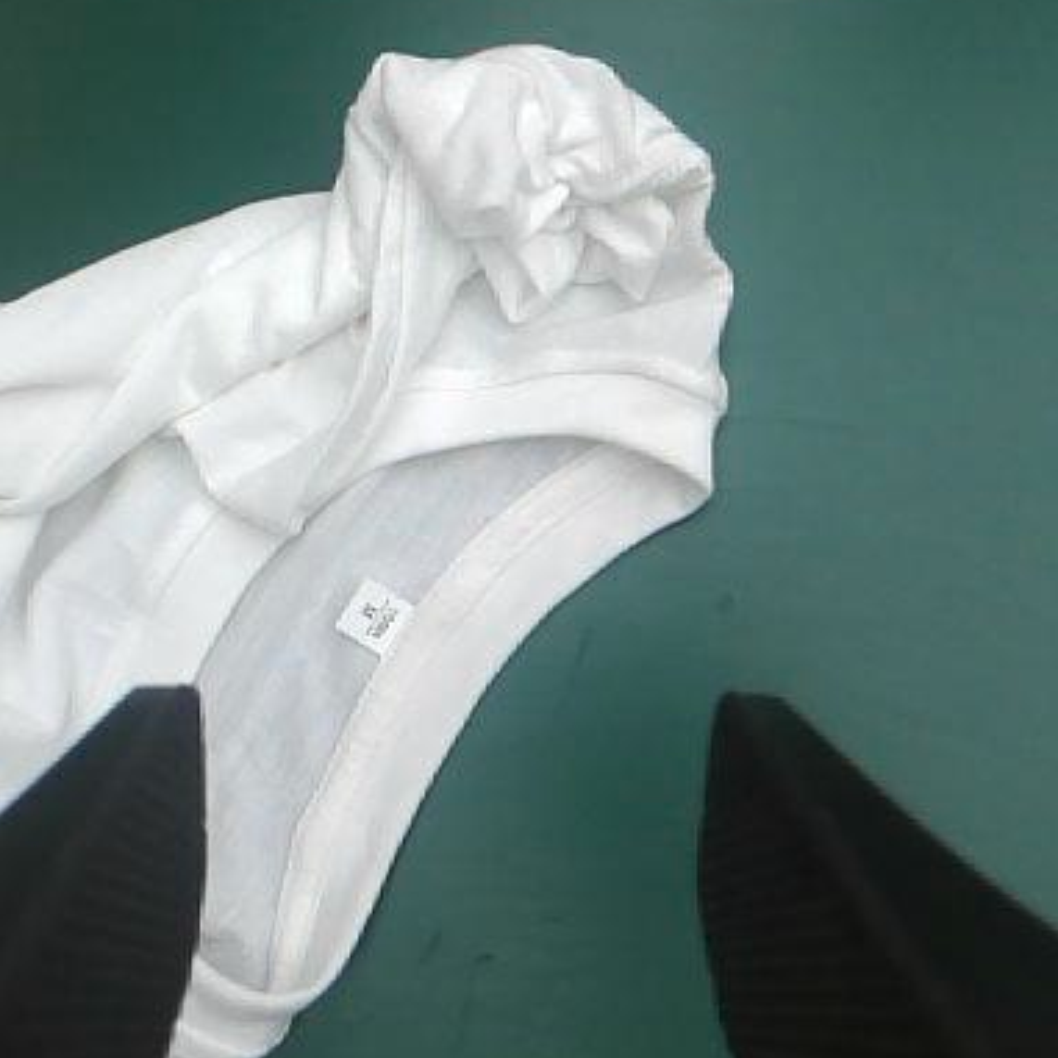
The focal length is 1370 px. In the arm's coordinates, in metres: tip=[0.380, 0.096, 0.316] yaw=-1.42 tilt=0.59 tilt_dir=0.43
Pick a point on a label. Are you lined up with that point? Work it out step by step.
Label: pixel (365, 626)
Going straight down, the gripper lands at: (601, 742)
Offset right in the image ≈ -0.060 m
Offset up in the image ≈ 0.027 m
Image right, in the arm's axes = (cos(yaw), sin(yaw)) = (cos(-1.42), sin(-1.42)) = (0.150, -0.989)
Image up, in the arm's axes = (-sin(yaw), cos(yaw)) = (0.989, 0.150)
Move = offset right * image right + offset up * image up = -0.060 * (0.150, -0.989) + 0.027 * (0.989, 0.150) = (0.018, 0.063) m
Target = tip + move = (0.380, 0.096) + (0.018, 0.063) = (0.398, 0.159) m
Distance to move = sqrt(0.018^2 + 0.063^2) = 0.066 m
Lined up (within 0.02 m)? 0.066 >= 0.02, so no
